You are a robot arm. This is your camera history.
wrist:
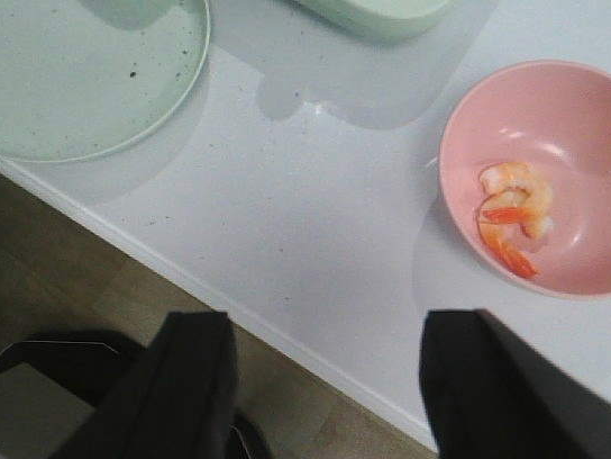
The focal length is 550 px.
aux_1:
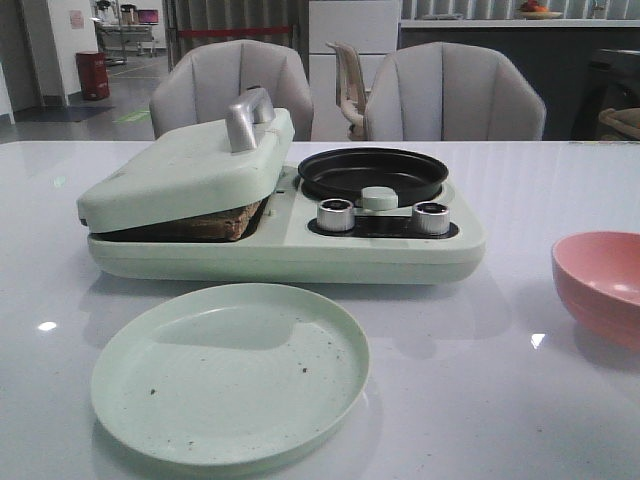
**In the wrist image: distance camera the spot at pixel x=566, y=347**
Looks like 32.7 centimetres.

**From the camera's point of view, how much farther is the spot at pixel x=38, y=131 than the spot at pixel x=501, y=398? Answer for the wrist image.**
The spot at pixel x=38, y=131 sits 26.4 centimetres further back.

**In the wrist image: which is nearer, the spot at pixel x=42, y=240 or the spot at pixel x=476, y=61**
The spot at pixel x=476, y=61 is nearer.

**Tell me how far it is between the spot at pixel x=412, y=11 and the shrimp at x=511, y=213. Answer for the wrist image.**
Approximately 13.1 centimetres.

